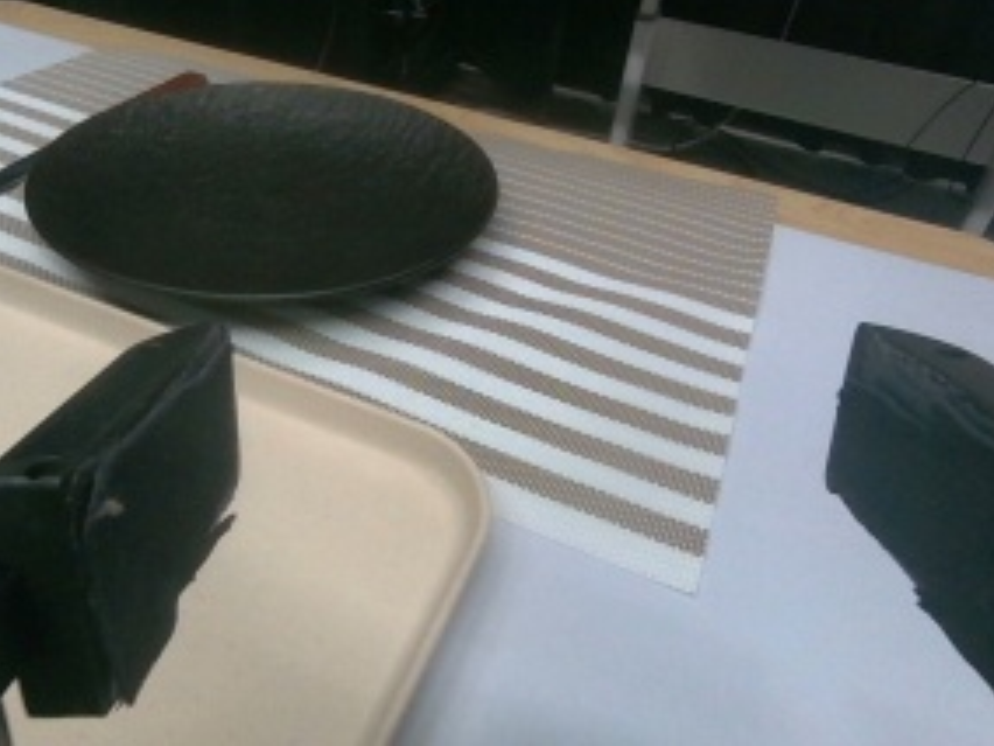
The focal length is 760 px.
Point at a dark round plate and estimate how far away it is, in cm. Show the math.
Location: (239, 190)
Edges: (26, 192), (495, 192)
Apparent size = 495 - 26 = 469 px
Actual size ~ 20.1 cm
Distance from the camera = focal length * actual size / apparent size = 760 * 20.1 / 469 = 32.6 cm
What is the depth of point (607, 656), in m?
0.200
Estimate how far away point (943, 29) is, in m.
1.663
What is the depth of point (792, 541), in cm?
23.6
